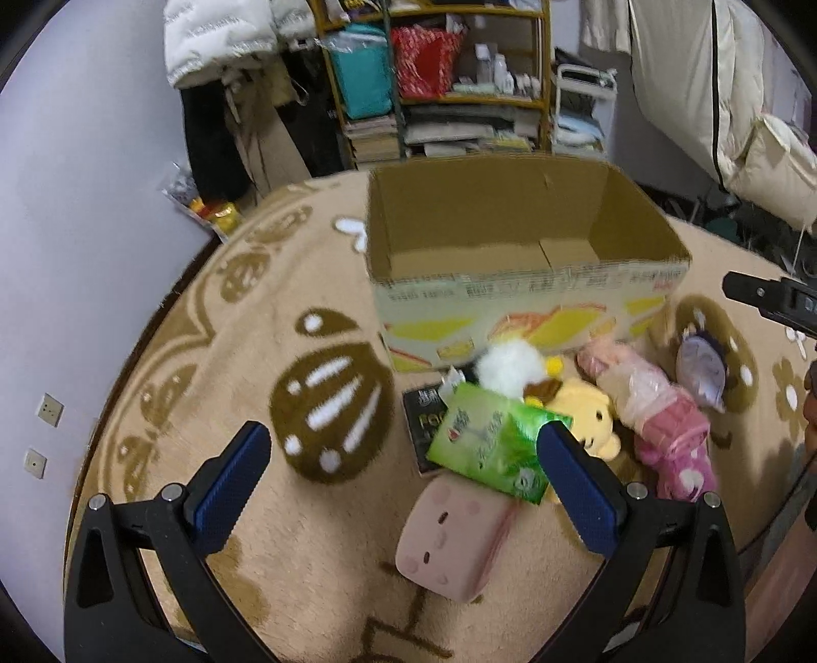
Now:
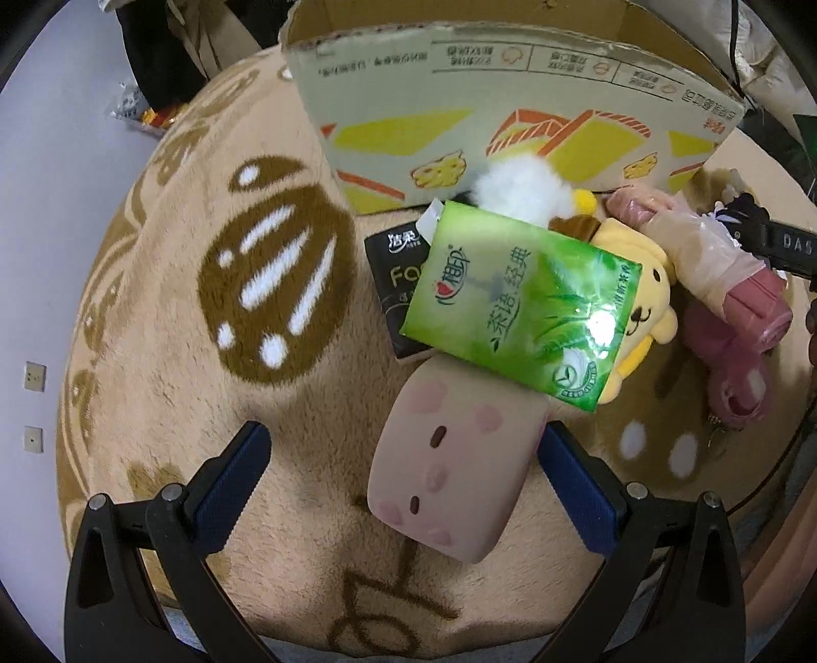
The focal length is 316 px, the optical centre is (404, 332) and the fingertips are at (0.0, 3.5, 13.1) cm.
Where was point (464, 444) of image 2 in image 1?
[458, 521]
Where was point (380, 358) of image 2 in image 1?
[407, 472]
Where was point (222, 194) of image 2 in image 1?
[290, 332]
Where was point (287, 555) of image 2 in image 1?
[321, 604]
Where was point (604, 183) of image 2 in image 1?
[576, 343]
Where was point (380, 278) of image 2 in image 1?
[412, 421]
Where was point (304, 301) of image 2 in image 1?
[355, 429]
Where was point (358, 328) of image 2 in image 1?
[393, 451]
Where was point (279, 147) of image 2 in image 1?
[337, 303]
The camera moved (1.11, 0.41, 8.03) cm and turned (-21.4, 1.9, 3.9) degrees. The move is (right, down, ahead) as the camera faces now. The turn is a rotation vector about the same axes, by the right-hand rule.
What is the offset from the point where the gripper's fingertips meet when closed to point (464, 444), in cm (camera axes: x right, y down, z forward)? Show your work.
Same point in image 1: (458, 521)
Lens distortion: too large to triangulate
Depth ~ 9.0 cm
Right of the camera ~ 1.8 cm
Down from the camera ~ 3.4 cm
From the fingertips = (right, down, depth) - fingertips = (1.8, 3.4, 9.0) - (0.0, 3.5, 13.1) = (1.8, -0.1, -4.1) cm
Between the fingers? maybe
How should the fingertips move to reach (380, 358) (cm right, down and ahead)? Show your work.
Same point in image 1: (407, 472)
Lens distortion: too large to triangulate
Depth ~ 15.6 cm
Right of the camera = (x - centre x) * depth / focal length = (380 - 404) * 15.6 / 316 = -1.2 cm
Down from the camera = (y - centre y) * depth / focal length = (358 - 332) * 15.6 / 316 = 1.3 cm
From the fingertips = (right, down, depth) - fingertips = (-1.2, 1.3, 15.6) - (0.0, 3.5, 13.1) = (-1.2, -2.2, 2.5) cm
Between the fingers? no
